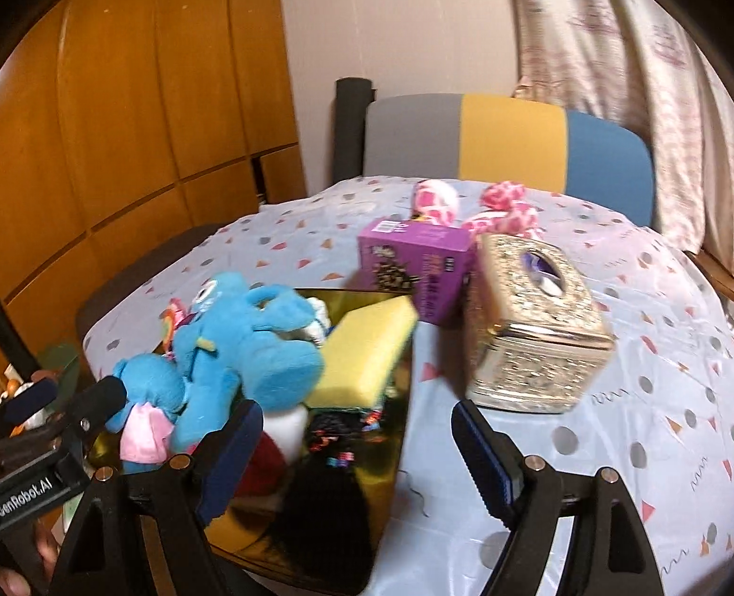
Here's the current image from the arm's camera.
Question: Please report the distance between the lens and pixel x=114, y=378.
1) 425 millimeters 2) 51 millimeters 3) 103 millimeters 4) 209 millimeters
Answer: 3

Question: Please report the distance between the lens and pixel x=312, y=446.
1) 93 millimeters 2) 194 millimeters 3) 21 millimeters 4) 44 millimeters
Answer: 2

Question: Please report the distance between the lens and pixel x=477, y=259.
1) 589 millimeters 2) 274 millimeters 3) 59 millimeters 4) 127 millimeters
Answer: 2

